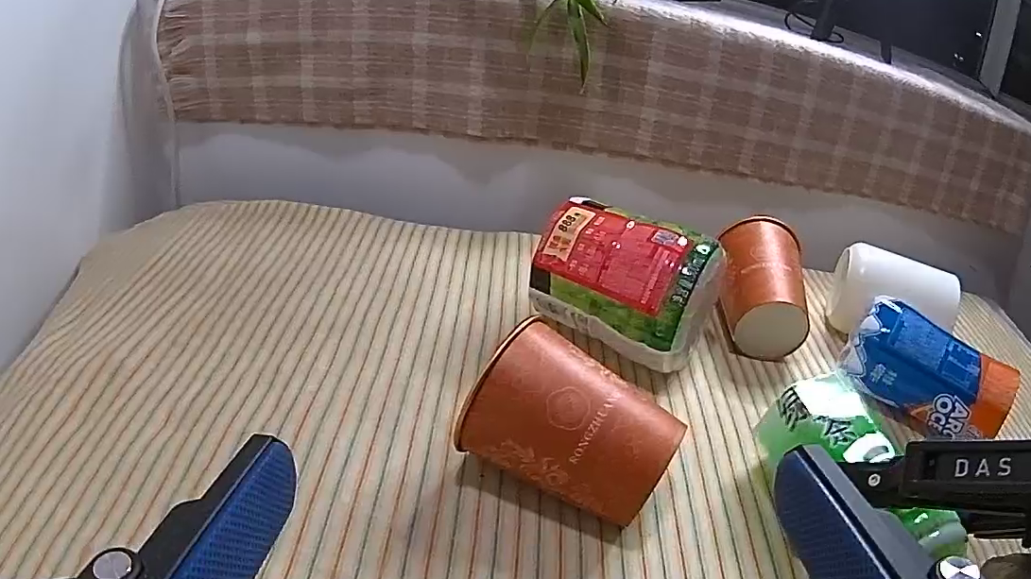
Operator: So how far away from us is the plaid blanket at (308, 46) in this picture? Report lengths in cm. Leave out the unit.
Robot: 42.9
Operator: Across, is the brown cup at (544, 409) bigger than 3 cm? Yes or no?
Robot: Yes
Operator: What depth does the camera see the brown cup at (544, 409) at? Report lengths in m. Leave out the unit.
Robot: 0.227
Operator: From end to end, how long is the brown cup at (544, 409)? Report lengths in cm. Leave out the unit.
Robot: 8.2
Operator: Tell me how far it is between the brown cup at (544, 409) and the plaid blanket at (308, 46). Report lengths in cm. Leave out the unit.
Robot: 36.8
